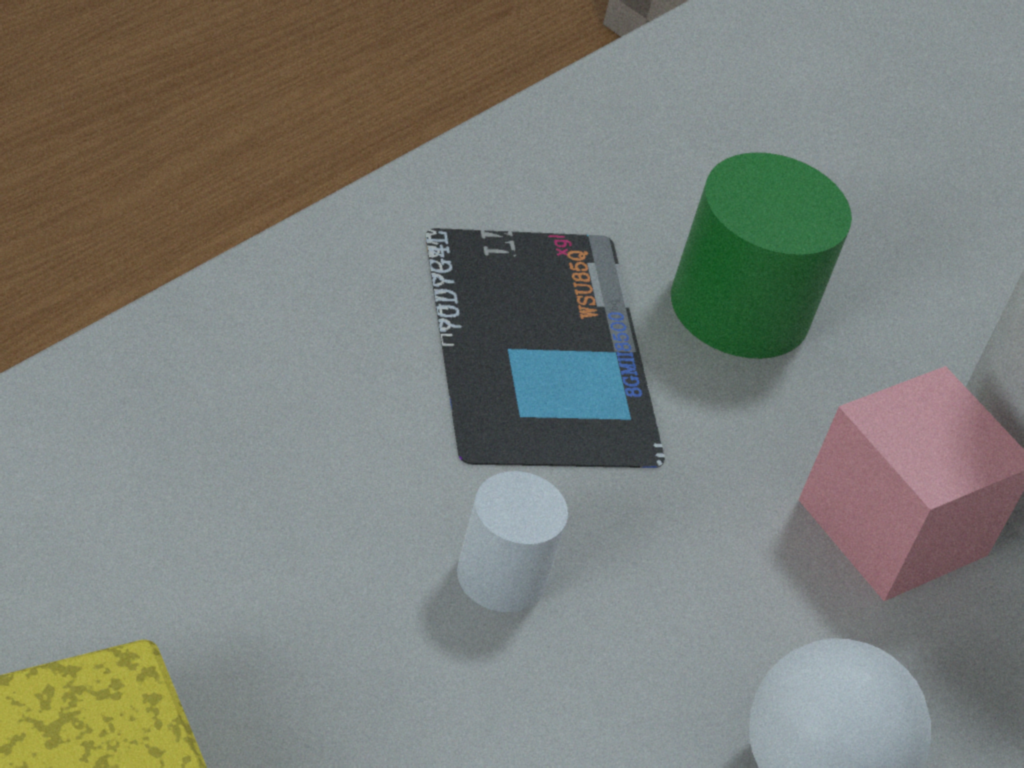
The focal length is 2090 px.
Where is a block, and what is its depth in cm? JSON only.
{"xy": [914, 482], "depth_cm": 49.7}
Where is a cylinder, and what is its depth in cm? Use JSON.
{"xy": [511, 541], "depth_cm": 47.5}
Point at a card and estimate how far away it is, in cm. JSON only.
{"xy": [540, 351], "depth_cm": 55.5}
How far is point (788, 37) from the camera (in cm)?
67.5
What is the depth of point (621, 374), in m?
0.55
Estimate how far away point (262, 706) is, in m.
0.46
